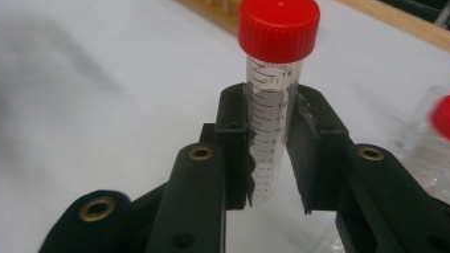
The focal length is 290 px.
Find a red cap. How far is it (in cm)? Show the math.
Pixel: (278, 25)
Opposite edges: (238, 25), (318, 25)
Apparent span = 318 - 238 = 80 px
Real span ≈ 1.7 cm
Distance = focal length × real span / apparent span = 290 × 1.7 / 80 = 6.2 cm
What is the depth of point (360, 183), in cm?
6.2
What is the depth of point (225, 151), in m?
0.077
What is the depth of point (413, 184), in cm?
6.0
